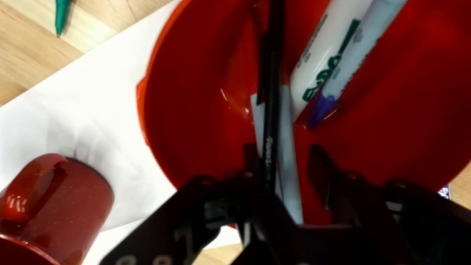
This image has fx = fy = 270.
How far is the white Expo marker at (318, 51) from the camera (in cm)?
13.5
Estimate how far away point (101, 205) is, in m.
0.230
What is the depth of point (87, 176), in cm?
22.5
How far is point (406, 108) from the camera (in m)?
0.144
